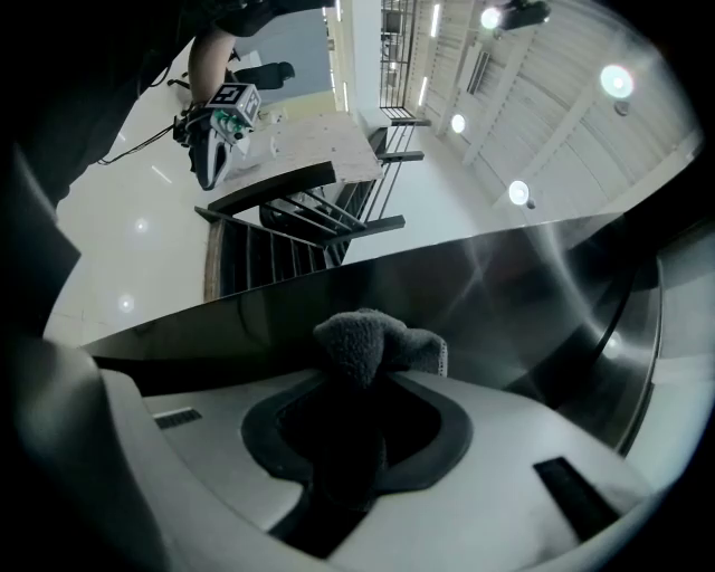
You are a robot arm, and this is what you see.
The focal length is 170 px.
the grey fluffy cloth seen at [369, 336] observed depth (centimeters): 10
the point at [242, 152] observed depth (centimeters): 123
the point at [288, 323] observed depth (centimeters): 12
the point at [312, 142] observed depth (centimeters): 163
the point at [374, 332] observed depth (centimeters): 10
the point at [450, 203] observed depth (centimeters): 342
